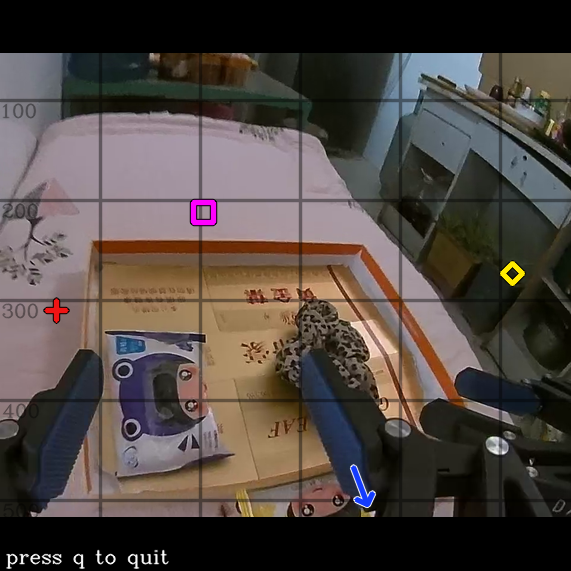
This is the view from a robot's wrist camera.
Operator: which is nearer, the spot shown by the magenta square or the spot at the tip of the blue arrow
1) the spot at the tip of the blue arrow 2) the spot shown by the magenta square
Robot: 1)
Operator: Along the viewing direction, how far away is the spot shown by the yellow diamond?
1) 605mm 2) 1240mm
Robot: 2)
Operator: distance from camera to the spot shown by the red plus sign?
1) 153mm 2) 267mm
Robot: 2)
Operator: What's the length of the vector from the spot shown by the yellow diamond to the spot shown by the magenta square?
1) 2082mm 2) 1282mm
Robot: 2)
